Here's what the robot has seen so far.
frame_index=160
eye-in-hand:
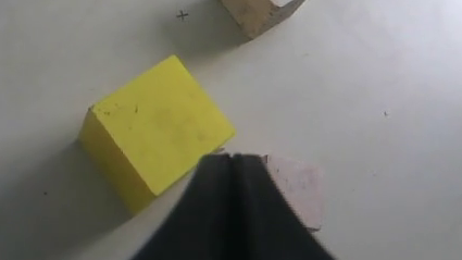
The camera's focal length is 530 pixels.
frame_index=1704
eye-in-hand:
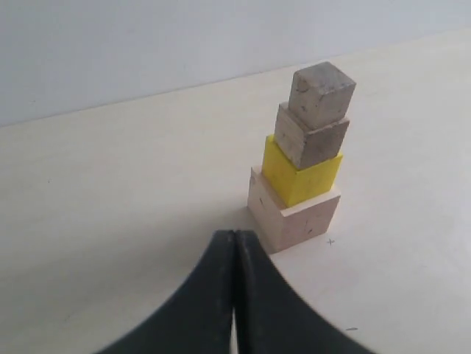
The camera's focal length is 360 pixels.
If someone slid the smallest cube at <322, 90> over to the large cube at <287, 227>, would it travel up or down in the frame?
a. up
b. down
b
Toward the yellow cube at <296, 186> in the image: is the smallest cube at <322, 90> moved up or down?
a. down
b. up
a
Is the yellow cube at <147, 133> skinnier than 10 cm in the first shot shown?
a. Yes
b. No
a
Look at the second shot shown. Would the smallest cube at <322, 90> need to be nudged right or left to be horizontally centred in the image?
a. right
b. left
b
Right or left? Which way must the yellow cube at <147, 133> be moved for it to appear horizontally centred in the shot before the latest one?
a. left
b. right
b
